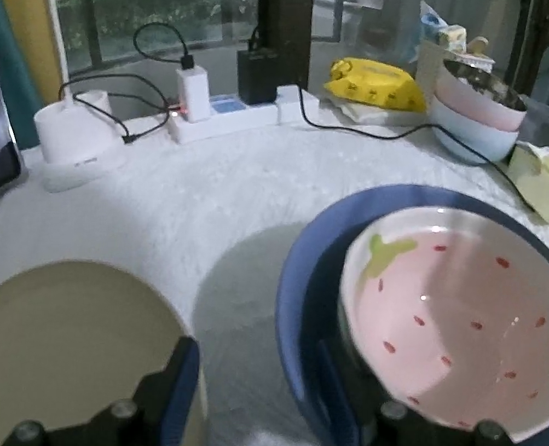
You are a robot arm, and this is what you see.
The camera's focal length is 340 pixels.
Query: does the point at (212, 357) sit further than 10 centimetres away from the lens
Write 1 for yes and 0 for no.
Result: 1
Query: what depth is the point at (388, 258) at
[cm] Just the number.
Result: 15.9
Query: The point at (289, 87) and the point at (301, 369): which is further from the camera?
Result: point at (289, 87)
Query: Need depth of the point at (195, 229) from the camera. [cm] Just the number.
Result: 26.6
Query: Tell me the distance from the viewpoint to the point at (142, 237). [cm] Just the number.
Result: 25.6
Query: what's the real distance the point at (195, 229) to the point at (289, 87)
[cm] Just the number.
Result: 28.9
